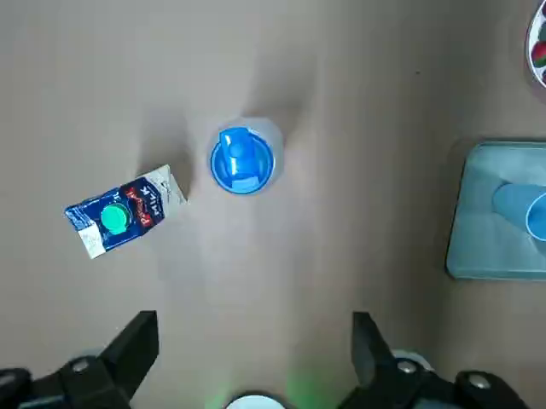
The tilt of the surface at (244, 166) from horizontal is 7 deg.
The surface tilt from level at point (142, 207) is 81 deg.
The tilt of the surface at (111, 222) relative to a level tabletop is 3 deg.
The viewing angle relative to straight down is 15 deg.
